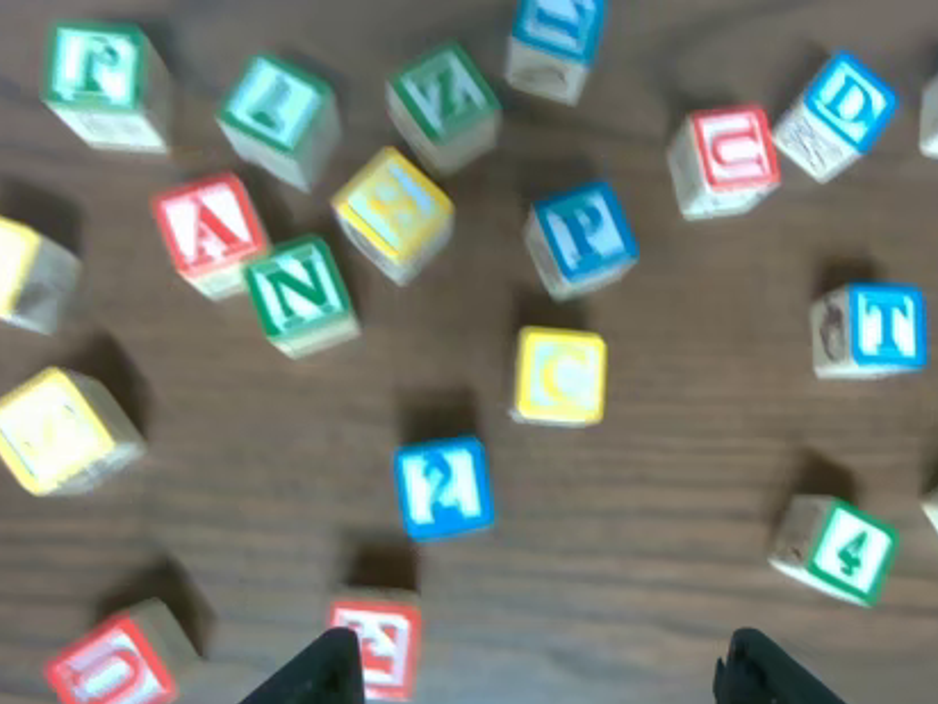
Gust hitting the red-lettered cube seen at 208,224 on its centre-facing side: would it move left or right in the photo? left
Which side of the frame should the arm head for if it wants to avoid the green-framed cube seen at 281,121: left or right? right
